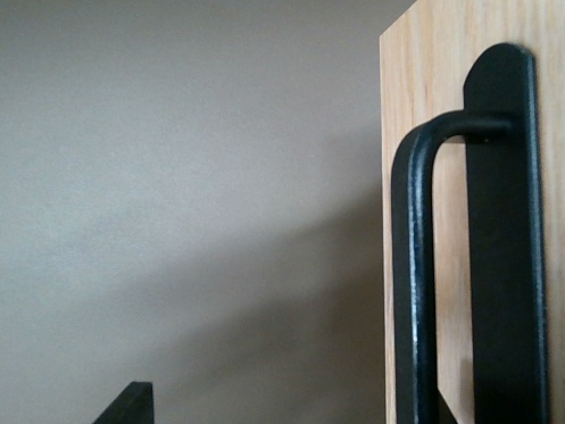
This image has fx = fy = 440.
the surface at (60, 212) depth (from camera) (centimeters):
34.0
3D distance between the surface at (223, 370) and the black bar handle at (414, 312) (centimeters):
28.2
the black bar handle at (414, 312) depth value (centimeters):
10.8
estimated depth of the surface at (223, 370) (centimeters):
35.7
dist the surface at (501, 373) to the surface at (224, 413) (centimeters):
28.1
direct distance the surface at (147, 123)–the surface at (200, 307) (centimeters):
15.1
